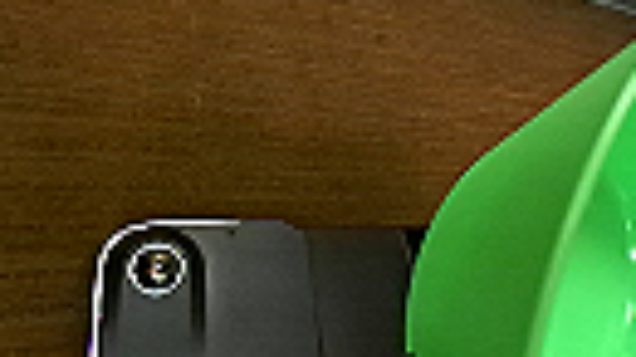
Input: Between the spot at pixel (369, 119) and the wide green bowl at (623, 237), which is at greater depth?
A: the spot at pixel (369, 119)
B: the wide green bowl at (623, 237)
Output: A
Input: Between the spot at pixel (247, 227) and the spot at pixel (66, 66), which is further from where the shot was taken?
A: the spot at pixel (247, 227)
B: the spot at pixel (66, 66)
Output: B
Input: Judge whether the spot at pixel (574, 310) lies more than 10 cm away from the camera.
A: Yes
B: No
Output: A
